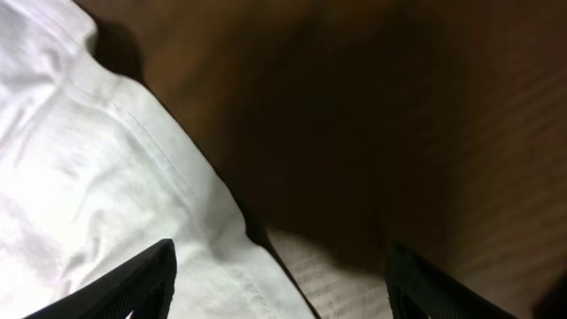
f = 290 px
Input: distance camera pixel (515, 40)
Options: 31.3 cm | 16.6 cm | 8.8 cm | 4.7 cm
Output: 8.8 cm
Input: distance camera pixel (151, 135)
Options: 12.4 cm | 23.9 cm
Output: 12.4 cm
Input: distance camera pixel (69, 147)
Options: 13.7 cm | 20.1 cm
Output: 13.7 cm
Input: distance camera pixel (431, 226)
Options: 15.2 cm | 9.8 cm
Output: 9.8 cm
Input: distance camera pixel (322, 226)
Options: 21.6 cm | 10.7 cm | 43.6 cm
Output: 10.7 cm
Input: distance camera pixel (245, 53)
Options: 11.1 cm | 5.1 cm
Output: 11.1 cm
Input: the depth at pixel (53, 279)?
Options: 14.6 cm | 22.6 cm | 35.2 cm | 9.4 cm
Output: 14.6 cm
